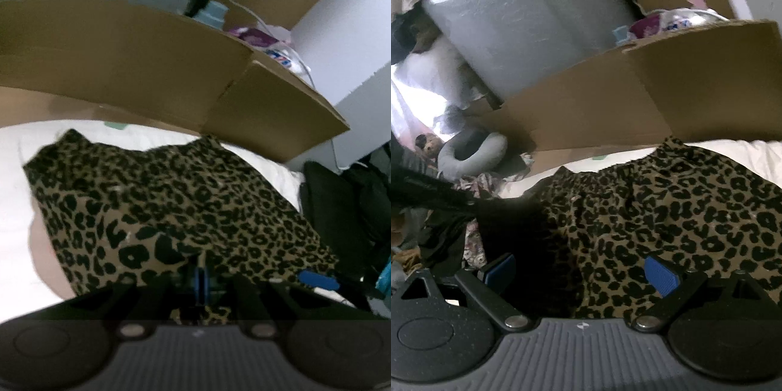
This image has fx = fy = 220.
Could you estimate how far the leopard-print garment at pixel <176, 199> is from the camera? Tell me briefly.
=> Around 32.1 centimeters.
Could you estimate how far the spot at <254, 113> is from the camera? Tell me briefly.
=> Around 36.0 centimeters.
Could you estimate how far the large open cardboard box at pixel <140, 69> is from the camera? Tell me briefly.
=> Around 31.7 centimeters.
Could you estimate how far the spot at <11, 211> is from the camera? Tell me briefly.
=> Around 21.5 centimeters.
Could you estimate how far the spot at <145, 124> is from the camera? Tell me briefly.
=> Around 38.9 centimeters.
Could you estimate how far the spot at <179, 20> is from the camera? Tell me briefly.
=> Around 24.0 centimeters.
